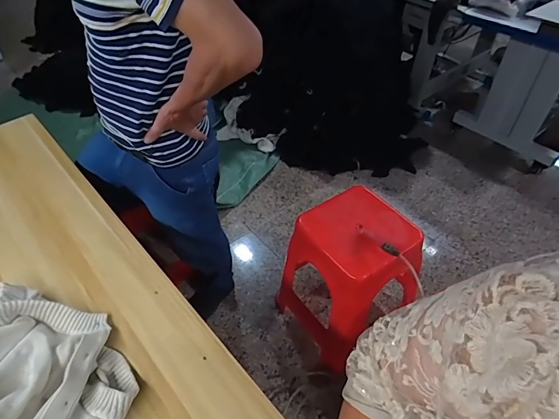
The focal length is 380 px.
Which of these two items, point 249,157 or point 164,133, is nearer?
point 164,133

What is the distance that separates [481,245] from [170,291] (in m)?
1.491

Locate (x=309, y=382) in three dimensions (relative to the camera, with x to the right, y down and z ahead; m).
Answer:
(0.102, 0.580, 1.259)

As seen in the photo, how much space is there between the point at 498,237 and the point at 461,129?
2.436 ft

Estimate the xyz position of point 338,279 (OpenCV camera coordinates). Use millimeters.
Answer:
(179, 211, 1132)

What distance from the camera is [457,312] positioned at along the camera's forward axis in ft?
0.837

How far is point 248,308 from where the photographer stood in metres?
1.535

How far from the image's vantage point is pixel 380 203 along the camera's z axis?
124.6 centimetres

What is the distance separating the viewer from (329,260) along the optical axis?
111.9 cm

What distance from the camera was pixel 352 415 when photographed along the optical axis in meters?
0.360

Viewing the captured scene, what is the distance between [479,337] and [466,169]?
83.31 inches

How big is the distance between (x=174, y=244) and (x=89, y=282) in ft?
1.334

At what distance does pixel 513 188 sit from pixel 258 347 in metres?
1.582

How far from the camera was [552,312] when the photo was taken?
0.185m

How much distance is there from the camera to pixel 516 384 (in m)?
0.188

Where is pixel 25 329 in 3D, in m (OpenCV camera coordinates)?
(-0.441, 0.209, 0.653)

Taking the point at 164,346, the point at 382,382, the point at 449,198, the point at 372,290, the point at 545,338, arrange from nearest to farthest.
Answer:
the point at 545,338
the point at 382,382
the point at 164,346
the point at 372,290
the point at 449,198

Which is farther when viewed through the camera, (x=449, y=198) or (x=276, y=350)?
(x=449, y=198)

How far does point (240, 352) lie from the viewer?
4.580ft

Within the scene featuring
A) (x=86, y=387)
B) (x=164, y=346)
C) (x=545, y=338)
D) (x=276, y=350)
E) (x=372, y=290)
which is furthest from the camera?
(x=276, y=350)

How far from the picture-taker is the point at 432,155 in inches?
85.66

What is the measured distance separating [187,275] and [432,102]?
77.70 inches

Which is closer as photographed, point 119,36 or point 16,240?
point 119,36
